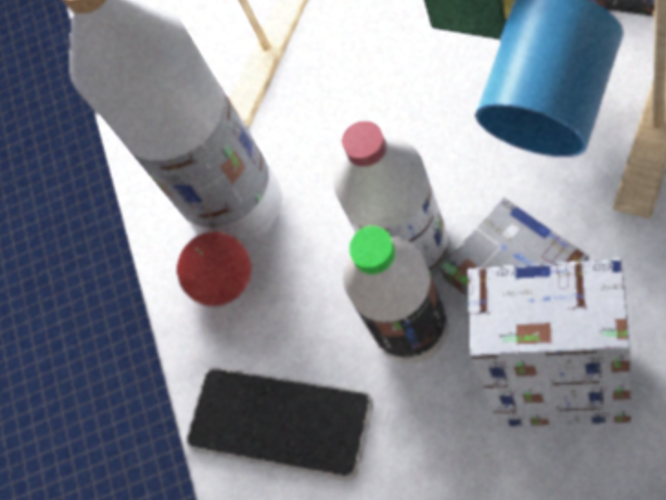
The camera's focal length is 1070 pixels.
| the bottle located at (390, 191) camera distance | 29.6 inches |
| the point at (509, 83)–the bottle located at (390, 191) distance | 4.4 inches |
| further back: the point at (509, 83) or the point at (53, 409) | the point at (53, 409) |
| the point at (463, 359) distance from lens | 32.9 inches |
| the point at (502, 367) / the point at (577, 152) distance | 7.5 inches |
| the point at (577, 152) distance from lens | 30.8 inches |
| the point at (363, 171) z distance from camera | 29.3 inches |
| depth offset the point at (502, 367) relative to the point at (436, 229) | -5.6 inches |
